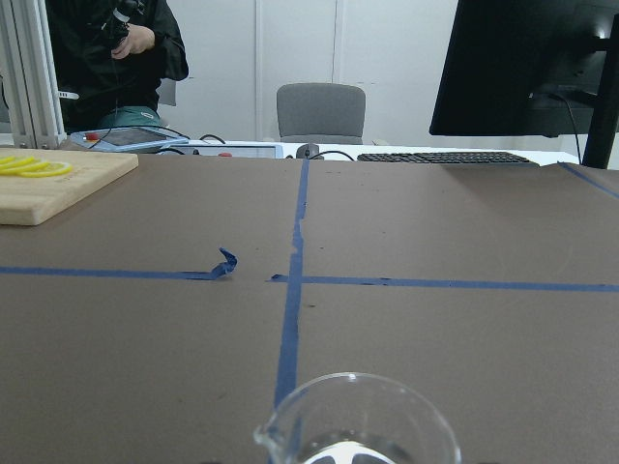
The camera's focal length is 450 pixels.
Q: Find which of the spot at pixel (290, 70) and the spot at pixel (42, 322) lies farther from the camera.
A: the spot at pixel (290, 70)
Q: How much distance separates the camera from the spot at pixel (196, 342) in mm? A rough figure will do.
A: 255 millimetres
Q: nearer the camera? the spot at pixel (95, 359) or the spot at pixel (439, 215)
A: the spot at pixel (95, 359)
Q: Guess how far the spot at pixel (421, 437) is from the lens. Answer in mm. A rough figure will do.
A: 198 millimetres
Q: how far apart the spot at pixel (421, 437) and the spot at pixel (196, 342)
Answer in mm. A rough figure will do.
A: 130 millimetres
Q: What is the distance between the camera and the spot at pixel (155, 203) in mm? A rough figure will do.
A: 479 millimetres
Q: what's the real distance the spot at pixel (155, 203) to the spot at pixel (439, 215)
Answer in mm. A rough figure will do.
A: 304 millimetres
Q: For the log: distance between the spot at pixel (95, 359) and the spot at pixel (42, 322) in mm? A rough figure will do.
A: 57 millimetres
